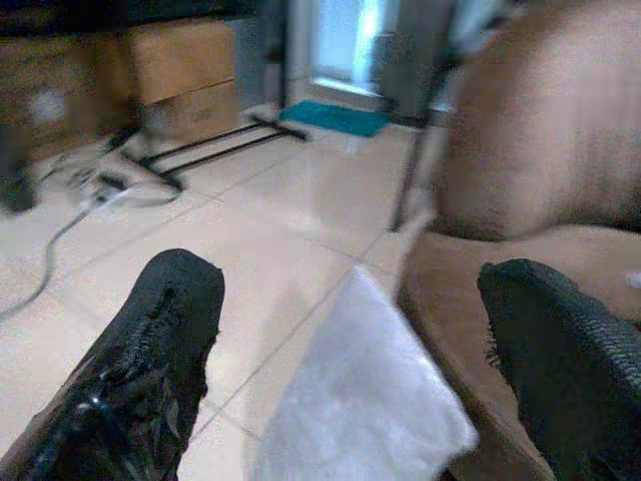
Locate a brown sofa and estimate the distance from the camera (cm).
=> (531, 150), 53.6 cm
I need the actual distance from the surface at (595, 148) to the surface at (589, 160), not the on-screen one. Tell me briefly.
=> Best guess: 1.8 cm.
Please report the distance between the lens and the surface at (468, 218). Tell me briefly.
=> 57.7 cm or so.
